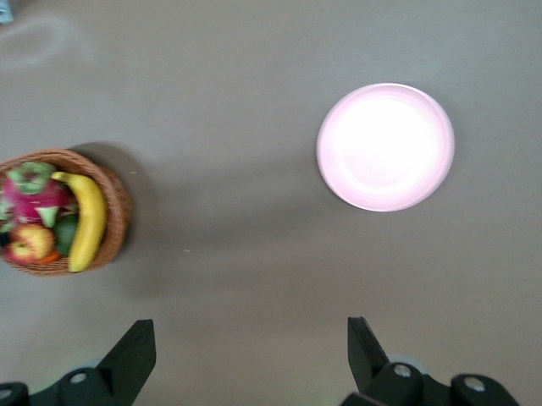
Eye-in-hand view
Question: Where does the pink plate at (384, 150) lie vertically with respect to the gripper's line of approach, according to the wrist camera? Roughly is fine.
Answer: Up: 4 inches

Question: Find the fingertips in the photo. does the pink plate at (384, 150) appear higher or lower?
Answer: Higher

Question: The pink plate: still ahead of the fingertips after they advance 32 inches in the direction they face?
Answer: Nope

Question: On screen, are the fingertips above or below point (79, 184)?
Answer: Below

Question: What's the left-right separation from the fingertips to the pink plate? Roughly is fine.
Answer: Right: 8 inches

